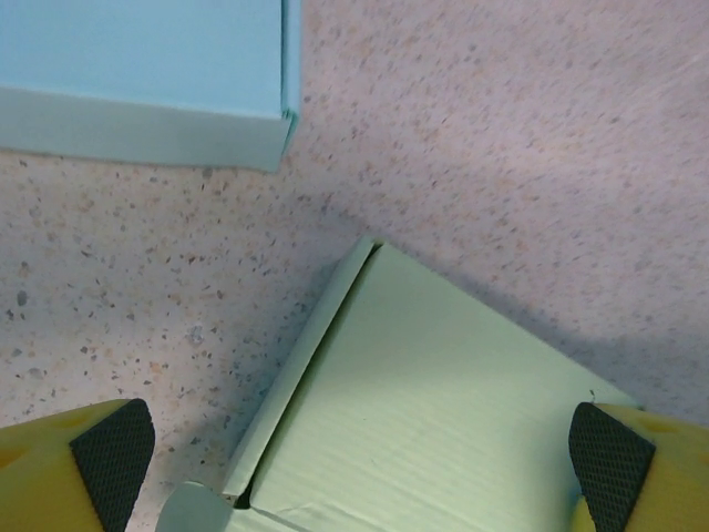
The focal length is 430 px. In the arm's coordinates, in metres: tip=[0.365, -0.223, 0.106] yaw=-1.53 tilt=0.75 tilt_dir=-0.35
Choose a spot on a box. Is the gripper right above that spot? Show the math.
Box: at (414, 415)
Going straight down, the gripper lands at: (304, 399)
Error right in the image ≈ 0.041 m
Error up in the image ≈ -0.007 m
Image right, in the arm's axes = (cos(yaw), sin(yaw)) = (cos(-1.53), sin(-1.53)) = (0.041, -0.999)
Image up, in the arm's axes = (-sin(yaw), cos(yaw)) = (0.999, 0.041)
Move = error right × image right + error up × image up = 0.041 × (0.041, -0.999) + (-0.007) × (0.999, 0.041) = (-0.005, -0.041) m
Target = tip + move = (0.365, -0.223) + (-0.005, -0.041) = (0.360, -0.264) m
Length of the move = √((-0.005)² + (-0.041)²) = 0.041 m
Lined up (within 0.02 m)? 0.041 ≥ 0.02, so no
